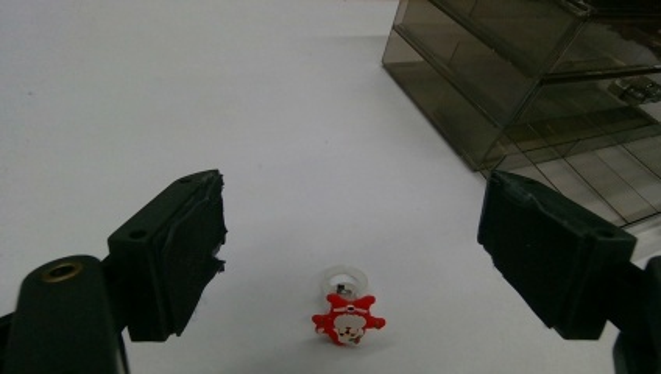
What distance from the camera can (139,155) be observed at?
0.190m

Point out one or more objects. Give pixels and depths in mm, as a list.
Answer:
- drawer box (537, 86): 178 mm

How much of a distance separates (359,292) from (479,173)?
0.132 metres

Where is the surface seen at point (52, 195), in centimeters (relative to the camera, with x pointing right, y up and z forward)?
(-13.7, -0.4, 16.5)

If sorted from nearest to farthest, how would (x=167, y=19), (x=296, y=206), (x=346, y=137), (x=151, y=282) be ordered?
1. (x=151, y=282)
2. (x=296, y=206)
3. (x=346, y=137)
4. (x=167, y=19)

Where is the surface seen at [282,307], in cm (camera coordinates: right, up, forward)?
(-2.1, -5.3, 14.9)

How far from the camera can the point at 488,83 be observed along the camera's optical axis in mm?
203

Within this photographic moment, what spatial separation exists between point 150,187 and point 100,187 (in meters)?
0.024

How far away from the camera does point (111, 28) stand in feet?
0.877

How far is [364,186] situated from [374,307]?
0.073m

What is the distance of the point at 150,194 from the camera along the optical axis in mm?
175

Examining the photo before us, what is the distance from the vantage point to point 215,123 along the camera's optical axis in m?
0.216

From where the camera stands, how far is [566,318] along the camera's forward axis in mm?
72

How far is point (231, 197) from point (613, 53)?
0.731 feet

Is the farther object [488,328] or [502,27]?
[502,27]

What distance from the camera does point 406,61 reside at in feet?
0.878

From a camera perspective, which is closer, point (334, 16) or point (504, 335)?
point (504, 335)

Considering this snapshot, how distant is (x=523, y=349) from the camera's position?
0.154 m
